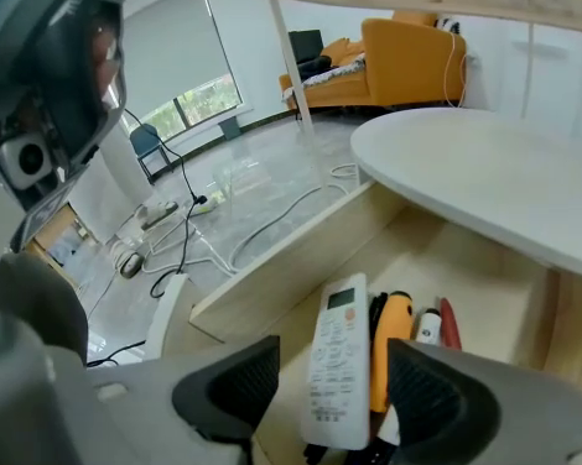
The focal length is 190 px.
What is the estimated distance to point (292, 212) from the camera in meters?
0.51

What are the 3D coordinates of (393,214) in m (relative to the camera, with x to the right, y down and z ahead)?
(0.135, -0.026, 0.224)

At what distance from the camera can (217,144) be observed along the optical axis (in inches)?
107.43

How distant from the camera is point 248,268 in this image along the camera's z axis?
147 millimetres

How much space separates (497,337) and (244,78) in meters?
3.40

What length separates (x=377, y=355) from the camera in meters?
0.10

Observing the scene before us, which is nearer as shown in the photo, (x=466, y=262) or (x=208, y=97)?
(x=466, y=262)

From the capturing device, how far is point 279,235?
448 mm

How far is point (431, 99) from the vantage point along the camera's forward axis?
2.217ft

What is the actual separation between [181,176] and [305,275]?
6.805ft

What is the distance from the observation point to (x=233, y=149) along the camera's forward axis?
181.7 cm

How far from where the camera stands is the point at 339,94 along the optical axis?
93.3 centimetres

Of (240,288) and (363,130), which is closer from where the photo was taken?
(240,288)

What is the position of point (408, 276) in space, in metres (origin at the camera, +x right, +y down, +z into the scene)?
(0.121, 0.046, 0.166)

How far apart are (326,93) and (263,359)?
1.41m

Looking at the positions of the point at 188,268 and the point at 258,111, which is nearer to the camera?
the point at 188,268

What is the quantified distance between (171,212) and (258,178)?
515 mm

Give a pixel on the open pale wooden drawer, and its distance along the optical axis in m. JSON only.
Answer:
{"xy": [265, 271], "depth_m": 0.151}
